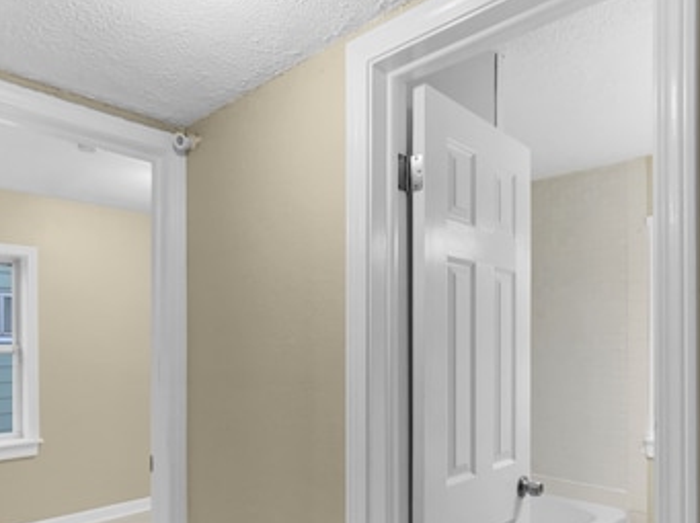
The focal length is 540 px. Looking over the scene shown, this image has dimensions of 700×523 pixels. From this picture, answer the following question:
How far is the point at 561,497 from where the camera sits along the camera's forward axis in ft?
9.97

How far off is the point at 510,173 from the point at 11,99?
4.82ft

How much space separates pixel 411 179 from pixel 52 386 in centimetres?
350

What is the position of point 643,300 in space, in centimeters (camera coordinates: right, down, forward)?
(160, 23, 294)

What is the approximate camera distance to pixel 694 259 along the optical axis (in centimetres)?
83

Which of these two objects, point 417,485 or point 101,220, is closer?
point 417,485

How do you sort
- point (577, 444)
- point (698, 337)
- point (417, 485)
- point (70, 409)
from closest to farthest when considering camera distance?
point (698, 337) < point (417, 485) < point (577, 444) < point (70, 409)

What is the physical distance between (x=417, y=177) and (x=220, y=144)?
769 millimetres

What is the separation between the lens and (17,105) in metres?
1.66

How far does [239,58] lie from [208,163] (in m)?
0.43

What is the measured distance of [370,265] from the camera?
1332 mm

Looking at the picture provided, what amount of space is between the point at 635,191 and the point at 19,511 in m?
4.34

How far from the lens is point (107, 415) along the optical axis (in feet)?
13.3

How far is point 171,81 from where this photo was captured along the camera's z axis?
1701 millimetres

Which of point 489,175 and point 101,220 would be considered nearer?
point 489,175

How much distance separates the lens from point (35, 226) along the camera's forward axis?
3.88 m

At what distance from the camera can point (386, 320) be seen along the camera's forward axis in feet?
4.30

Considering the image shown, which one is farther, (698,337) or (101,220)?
(101,220)

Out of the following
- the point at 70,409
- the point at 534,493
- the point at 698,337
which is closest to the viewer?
the point at 698,337

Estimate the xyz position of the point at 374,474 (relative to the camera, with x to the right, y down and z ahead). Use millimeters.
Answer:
(60, 520, 1249)

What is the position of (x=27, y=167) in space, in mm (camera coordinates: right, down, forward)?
(-1858, -512, 3295)

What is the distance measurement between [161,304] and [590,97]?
1.75m

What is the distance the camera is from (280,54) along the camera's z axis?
155 cm
